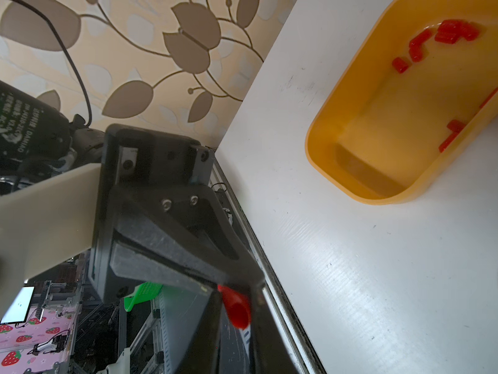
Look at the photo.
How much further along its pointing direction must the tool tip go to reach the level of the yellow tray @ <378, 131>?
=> Still 9.6 inches.
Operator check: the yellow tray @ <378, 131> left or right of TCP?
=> Confirmed: right.
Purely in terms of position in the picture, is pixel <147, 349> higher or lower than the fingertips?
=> Pixel <147, 349> is lower in the picture.
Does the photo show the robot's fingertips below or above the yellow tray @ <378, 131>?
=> In the photo, the robot's fingertips are below the yellow tray @ <378, 131>.
